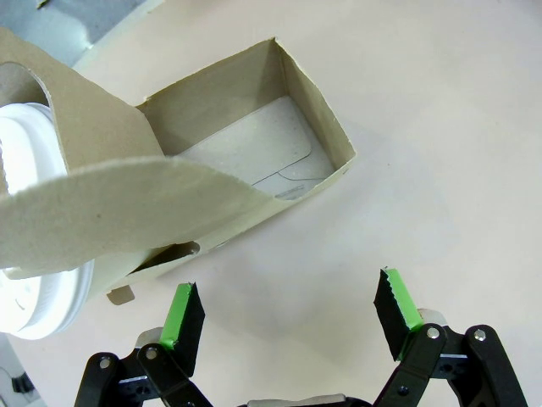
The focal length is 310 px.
1. Which is closer: pixel 243,87, the small brown cardboard carrier at 279,111? Answer in a sentence.
Pixel 243,87 is nearer.
2. Distance from camera to pixel 433,367: does it exceed 10 centimetres? (Y/N)
N.
3. Under 10 centimetres from the camera, pixel 162,298? (Y/N)
N.
4. Assess if pixel 329,131 is at a larger distance from the camera than pixel 362,52. (Y/N)
N.
5. Distance of the small brown cardboard carrier at 279,111 relative to pixel 200,258? I need it in centimeters. Roughly is fine. Answer in a sentence.
I get 14 centimetres.
6. Depth to pixel 200,258, please. I need it in centimeters. Roughly is fine. Tell me briefly.
About 25 centimetres.
